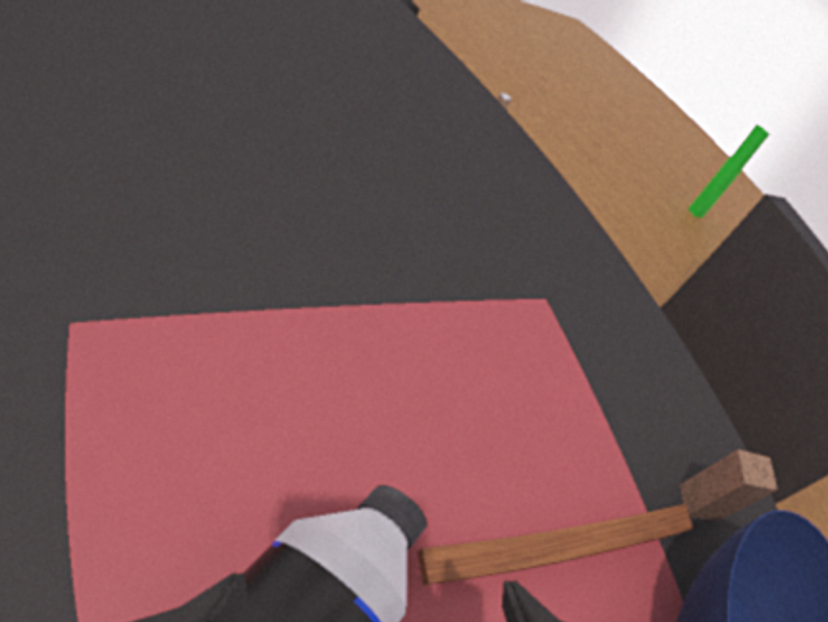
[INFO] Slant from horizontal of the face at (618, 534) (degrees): 1
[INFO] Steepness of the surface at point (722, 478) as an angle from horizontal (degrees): 90
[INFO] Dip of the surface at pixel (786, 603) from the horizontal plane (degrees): 60
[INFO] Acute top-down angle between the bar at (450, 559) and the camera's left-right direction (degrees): 10
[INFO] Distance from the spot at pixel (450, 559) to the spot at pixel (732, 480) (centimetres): 19
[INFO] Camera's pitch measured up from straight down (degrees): 44
